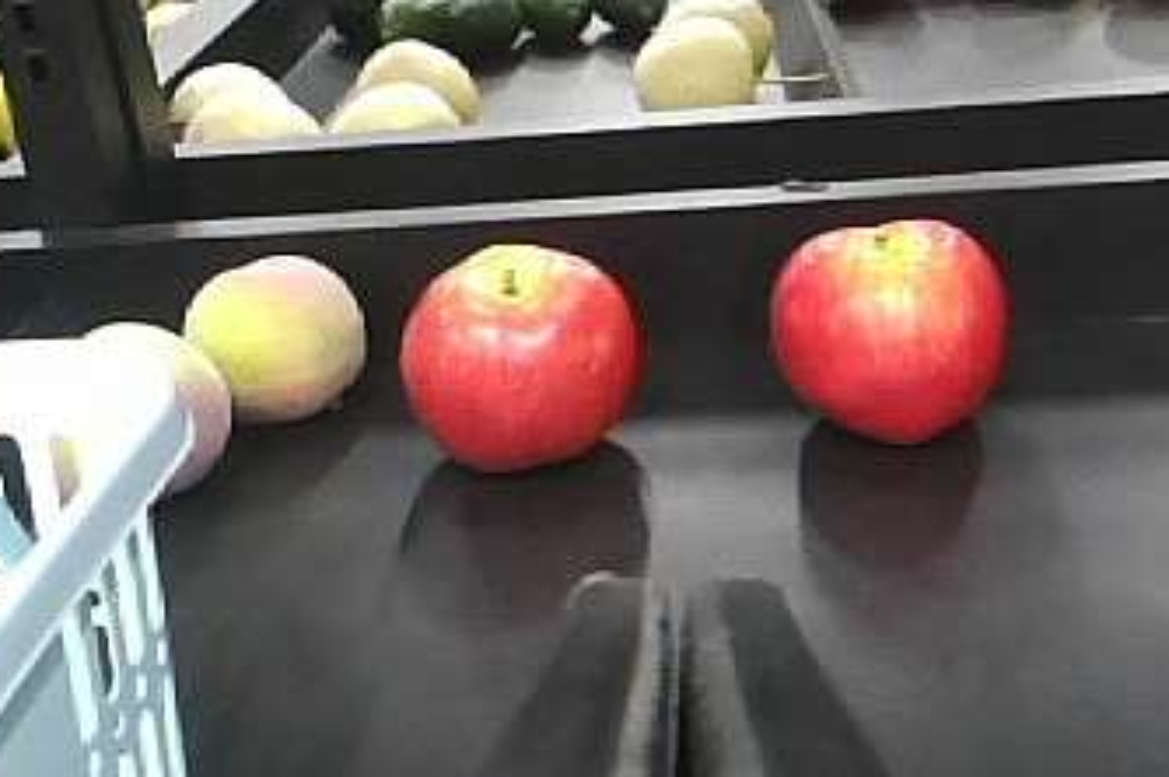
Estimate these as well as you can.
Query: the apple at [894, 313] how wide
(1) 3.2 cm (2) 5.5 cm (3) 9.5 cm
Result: 3
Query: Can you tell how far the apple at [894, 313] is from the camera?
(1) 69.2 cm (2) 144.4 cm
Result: 1
